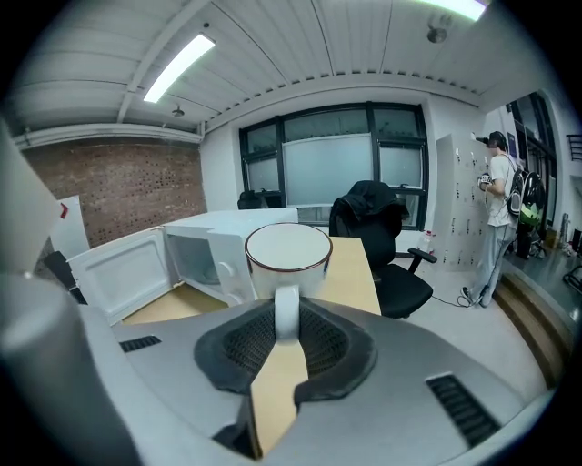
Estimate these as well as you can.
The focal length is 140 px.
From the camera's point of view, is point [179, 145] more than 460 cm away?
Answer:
nope
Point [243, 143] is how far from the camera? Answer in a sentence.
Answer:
From the viewpoint of this photo, point [243, 143] is 280.8 cm away.
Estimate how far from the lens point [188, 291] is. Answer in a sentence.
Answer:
The z-distance from the camera to point [188, 291] is 46.6 cm.
